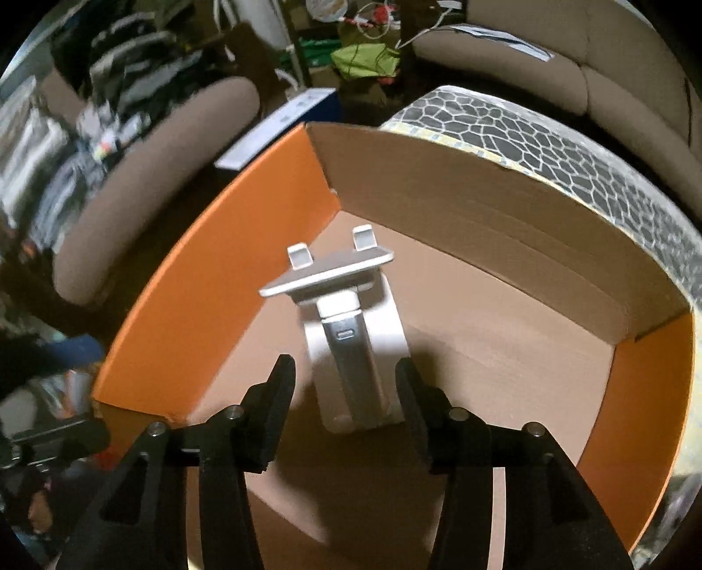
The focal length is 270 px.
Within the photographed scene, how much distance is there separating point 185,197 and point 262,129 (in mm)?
267

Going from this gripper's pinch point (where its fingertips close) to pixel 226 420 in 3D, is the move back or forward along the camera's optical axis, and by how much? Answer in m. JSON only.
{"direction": "back", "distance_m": 0.056}

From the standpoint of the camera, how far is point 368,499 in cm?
13.4

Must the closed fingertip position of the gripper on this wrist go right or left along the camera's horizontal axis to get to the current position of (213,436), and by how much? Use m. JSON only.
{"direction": "left", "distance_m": 0.040}

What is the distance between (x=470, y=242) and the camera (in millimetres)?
165

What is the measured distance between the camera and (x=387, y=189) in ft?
0.576

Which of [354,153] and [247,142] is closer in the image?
[354,153]

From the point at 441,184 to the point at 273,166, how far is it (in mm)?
111

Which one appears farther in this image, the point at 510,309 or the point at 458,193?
the point at 510,309

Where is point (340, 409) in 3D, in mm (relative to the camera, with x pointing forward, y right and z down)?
(162, -3, 76)

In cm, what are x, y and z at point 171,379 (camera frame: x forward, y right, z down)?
(16.5, -13.0, 6.6)

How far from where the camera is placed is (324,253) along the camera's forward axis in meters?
0.228

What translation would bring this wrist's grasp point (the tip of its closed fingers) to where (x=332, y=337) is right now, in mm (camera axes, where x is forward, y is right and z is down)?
(7, -7, -13)

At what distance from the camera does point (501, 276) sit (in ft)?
0.557

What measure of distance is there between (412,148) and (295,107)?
0.679 m

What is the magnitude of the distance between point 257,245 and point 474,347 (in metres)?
0.168

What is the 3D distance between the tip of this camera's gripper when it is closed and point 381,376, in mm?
46

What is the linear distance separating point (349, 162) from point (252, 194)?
0.232ft

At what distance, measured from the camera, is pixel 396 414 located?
0.152 meters

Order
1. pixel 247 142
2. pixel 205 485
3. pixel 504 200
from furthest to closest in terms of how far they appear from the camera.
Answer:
pixel 247 142
pixel 504 200
pixel 205 485

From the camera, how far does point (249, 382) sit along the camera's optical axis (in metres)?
0.183

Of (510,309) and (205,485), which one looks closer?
(205,485)

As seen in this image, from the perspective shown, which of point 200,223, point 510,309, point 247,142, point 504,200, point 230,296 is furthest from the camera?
point 247,142

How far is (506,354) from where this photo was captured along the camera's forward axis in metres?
0.155

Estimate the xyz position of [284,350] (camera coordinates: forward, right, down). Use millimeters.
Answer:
(189, -44, 42)

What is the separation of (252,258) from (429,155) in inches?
5.48

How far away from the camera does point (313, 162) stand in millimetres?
192
